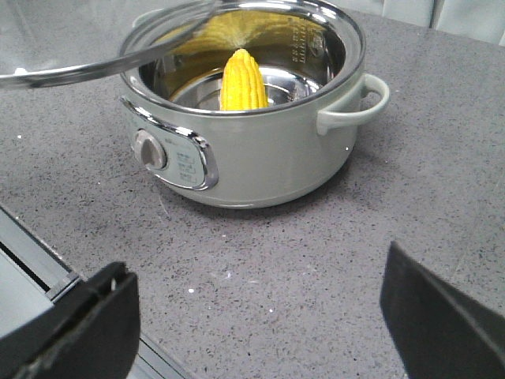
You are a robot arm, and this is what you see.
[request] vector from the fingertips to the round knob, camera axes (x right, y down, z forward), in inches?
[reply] [-3.7, -2.3, 9.3]
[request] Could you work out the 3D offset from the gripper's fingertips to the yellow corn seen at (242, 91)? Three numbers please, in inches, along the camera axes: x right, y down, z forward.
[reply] [-0.4, -4.8, 11.1]
